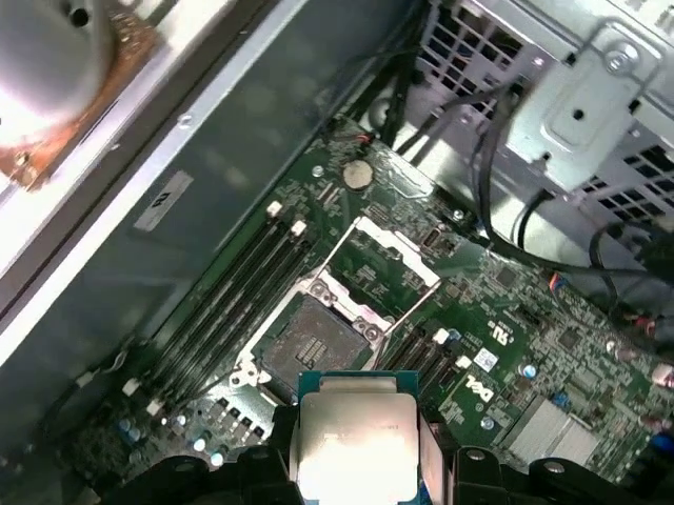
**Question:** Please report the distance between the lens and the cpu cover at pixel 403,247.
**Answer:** Close to 28.6 cm.

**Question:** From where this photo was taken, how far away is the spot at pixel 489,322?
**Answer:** I'd estimate 28.1 cm.

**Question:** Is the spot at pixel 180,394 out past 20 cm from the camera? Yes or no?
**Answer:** Yes

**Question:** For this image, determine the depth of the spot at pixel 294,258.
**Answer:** Around 28.1 cm.

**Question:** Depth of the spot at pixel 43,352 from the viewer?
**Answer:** 17.9 cm.

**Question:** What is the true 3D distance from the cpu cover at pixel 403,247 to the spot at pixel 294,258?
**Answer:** Estimated: 7.5 cm.

